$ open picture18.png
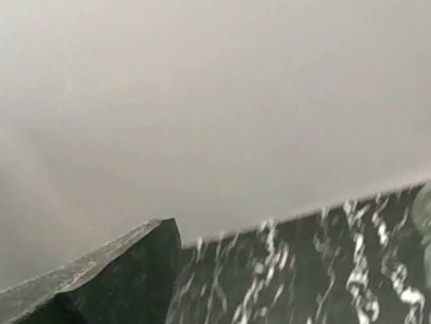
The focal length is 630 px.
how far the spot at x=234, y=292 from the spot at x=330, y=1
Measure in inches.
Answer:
approximately 15.9 inches
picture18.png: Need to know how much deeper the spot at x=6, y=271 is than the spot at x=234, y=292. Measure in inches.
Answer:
approximately 7.2 inches
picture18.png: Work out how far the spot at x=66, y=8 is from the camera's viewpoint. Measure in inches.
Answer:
approximately 28.8 inches
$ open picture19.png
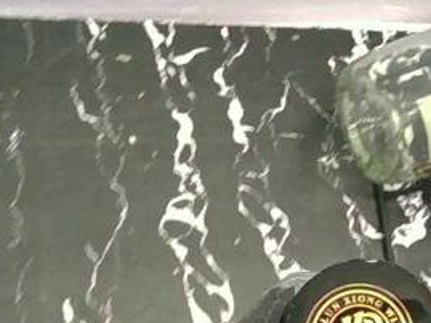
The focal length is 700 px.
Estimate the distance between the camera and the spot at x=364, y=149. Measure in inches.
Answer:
approximately 15.7 inches
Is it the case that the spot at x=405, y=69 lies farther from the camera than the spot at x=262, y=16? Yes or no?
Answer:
no
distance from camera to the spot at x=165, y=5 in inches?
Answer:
approximately 18.4 inches
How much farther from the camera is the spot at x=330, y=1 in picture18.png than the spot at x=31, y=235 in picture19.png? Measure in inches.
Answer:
10.7 inches
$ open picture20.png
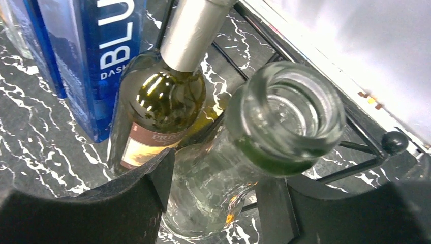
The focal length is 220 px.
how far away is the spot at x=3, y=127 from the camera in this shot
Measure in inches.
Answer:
approximately 15.3 inches
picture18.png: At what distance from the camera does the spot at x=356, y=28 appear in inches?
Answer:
approximately 27.3 inches
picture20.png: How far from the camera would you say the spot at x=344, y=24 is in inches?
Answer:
approximately 10.2 inches
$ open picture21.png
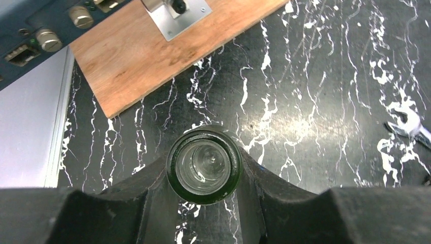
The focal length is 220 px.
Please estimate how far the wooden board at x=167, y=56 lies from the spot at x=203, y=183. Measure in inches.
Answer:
approximately 13.5 inches
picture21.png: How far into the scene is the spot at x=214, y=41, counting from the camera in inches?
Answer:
approximately 15.6 inches
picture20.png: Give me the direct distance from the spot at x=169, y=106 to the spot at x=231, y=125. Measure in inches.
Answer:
approximately 3.8 inches
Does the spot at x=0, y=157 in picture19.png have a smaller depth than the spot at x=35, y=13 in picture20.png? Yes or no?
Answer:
no
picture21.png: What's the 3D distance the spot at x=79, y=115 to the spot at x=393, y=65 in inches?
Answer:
approximately 22.4 inches
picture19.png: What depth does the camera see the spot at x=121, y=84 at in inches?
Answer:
approximately 17.6 inches
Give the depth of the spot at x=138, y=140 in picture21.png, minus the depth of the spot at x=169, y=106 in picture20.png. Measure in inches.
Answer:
9.3 inches
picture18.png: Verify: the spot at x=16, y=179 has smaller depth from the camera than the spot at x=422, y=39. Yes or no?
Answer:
no
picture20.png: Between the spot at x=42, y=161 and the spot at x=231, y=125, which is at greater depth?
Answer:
the spot at x=42, y=161
